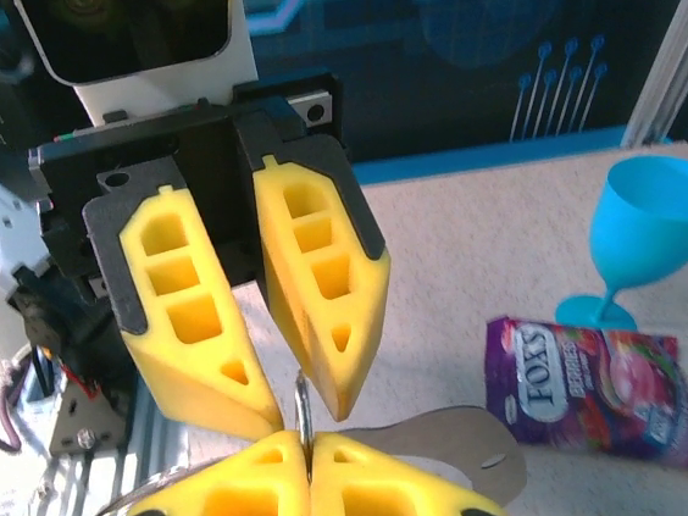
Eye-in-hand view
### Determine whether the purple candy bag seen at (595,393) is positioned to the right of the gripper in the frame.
Yes.

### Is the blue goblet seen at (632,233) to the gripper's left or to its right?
Right.

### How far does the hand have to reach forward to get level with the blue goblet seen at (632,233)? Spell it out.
Ten inches.

